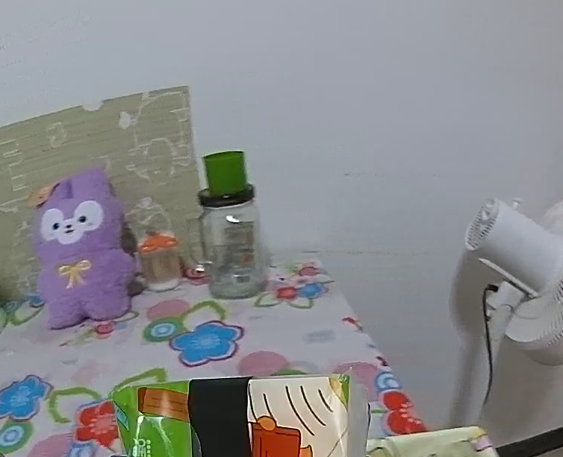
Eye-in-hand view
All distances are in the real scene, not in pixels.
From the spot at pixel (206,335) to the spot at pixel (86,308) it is 17.5cm.
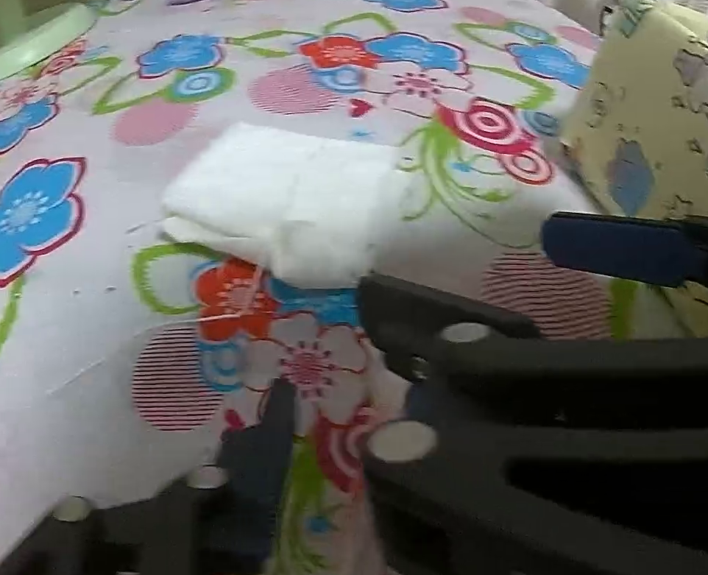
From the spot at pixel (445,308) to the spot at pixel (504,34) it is 33.5cm.
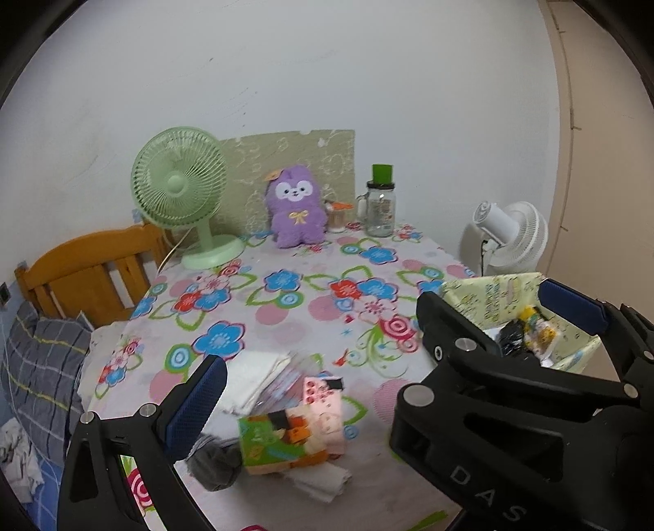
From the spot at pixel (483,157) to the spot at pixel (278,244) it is 78.6cm.
